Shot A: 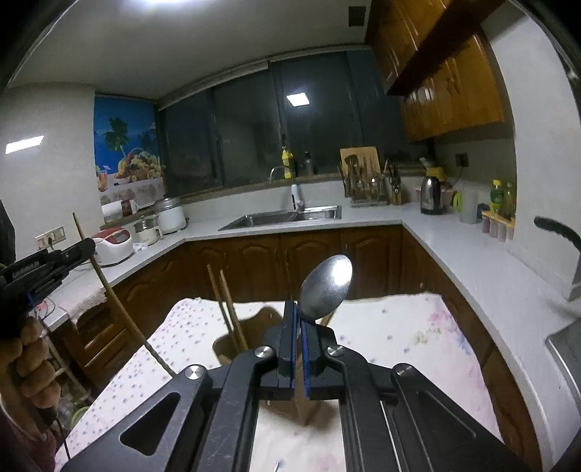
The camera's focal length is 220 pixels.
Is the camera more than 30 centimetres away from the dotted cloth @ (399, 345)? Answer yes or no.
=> Yes.
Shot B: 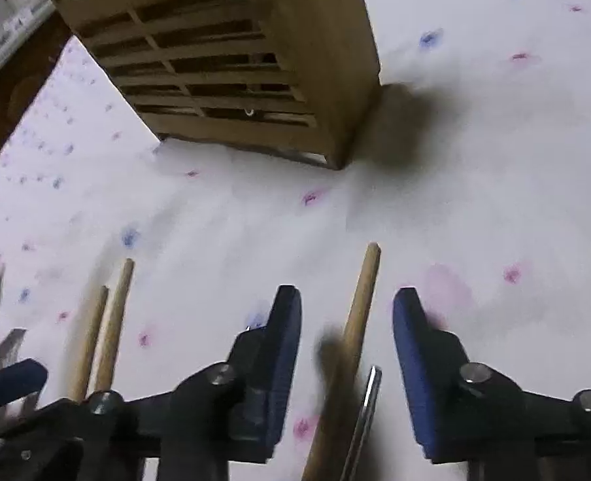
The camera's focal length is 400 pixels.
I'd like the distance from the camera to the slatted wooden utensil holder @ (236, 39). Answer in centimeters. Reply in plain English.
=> It's 13.3 centimetres away.
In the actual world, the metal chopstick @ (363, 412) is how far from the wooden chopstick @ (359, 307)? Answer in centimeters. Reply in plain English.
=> approx 3.7 centimetres
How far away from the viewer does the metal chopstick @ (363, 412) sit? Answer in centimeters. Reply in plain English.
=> It's about 12.1 centimetres away.
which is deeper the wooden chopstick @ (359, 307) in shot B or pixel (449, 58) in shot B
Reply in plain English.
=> Pixel (449, 58) in shot B is the farther one.
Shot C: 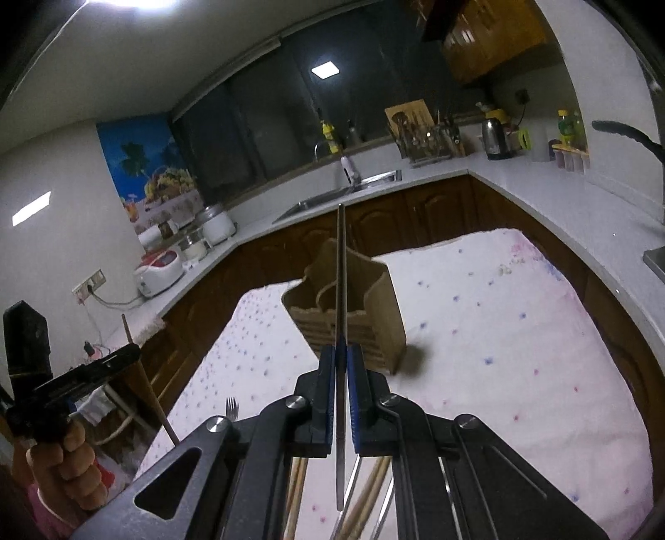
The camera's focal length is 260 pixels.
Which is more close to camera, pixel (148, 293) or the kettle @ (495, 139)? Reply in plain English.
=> The closer one is the kettle @ (495, 139).
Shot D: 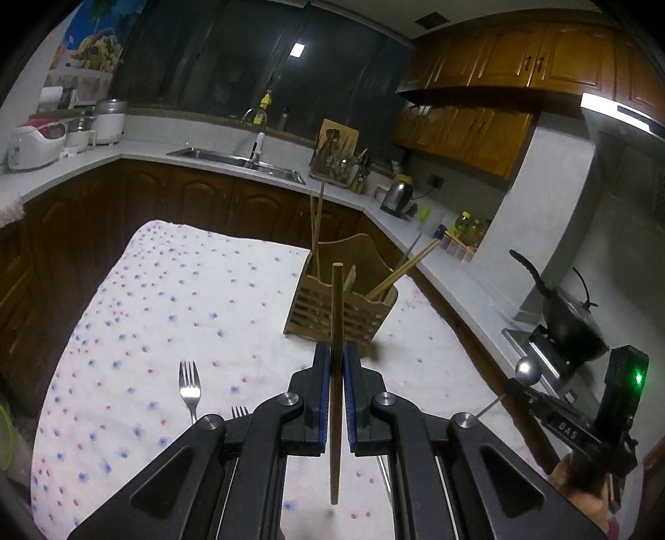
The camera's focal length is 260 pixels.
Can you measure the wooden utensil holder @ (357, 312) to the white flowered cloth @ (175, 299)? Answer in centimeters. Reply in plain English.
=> 34.0 centimetres or so.
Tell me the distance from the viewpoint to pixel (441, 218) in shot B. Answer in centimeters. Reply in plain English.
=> 14.3 centimetres.
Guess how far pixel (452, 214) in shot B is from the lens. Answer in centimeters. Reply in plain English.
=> Depth: 14.2 centimetres.
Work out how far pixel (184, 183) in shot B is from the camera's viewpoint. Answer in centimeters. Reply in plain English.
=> 21.2 centimetres from the camera.
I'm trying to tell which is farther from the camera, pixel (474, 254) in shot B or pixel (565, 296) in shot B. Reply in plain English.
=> The more distant is pixel (474, 254) in shot B.
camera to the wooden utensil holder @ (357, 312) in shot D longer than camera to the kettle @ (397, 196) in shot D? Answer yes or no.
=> No.
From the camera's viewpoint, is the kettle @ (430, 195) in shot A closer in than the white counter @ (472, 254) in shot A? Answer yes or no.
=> No.
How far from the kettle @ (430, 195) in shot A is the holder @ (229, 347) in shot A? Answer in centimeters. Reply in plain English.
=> Approximately 122.9 centimetres.
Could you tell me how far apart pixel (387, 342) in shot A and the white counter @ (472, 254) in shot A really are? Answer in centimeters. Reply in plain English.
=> ~46.6 centimetres
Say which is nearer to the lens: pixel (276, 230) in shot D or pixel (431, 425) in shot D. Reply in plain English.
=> That would be pixel (431, 425) in shot D.
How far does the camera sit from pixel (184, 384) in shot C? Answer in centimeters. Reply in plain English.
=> Pixel (184, 384) in shot C sits about 97.0 centimetres away.
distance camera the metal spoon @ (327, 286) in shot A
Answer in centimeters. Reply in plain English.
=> Maybe 9.9 centimetres.
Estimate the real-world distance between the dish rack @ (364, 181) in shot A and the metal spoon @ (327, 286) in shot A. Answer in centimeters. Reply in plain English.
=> Somewhere around 147.9 centimetres.
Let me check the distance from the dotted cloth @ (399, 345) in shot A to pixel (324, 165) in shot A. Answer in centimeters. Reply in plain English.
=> About 160.3 centimetres, straight-line.
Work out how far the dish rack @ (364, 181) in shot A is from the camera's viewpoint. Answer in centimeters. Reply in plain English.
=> Looks like 142.4 centimetres.
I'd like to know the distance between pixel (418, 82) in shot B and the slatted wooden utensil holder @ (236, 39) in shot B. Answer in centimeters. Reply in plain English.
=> They're about 9.9 centimetres apart.
